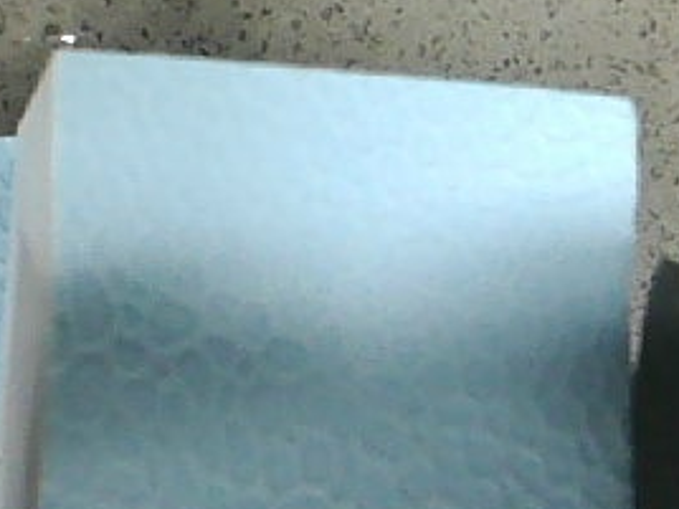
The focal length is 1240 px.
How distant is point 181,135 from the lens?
108 mm

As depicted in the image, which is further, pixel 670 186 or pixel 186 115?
pixel 670 186

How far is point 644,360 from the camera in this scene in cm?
11.3

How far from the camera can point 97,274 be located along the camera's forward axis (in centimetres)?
10.5

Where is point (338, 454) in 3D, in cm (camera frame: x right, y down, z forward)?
(0.0, 1.7, 11.0)

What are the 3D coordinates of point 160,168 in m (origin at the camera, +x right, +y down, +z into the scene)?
(-0.016, -0.007, 0.107)

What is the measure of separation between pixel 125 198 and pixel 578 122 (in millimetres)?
44

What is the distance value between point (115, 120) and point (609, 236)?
0.047 metres

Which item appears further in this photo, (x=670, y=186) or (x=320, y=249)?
(x=670, y=186)

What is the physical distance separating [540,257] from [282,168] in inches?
1.01

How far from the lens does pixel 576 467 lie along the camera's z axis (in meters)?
0.116

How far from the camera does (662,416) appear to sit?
0.109 metres

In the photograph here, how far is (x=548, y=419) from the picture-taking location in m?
0.116

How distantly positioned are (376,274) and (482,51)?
0.517ft

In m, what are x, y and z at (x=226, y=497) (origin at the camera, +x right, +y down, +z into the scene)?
(-0.010, 0.020, 0.107)

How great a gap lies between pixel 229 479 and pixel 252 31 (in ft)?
0.492

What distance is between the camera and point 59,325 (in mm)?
104

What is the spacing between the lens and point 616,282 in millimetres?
119

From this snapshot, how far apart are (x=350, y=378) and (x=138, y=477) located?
0.020 metres

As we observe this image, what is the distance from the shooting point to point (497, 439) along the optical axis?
11.4 centimetres
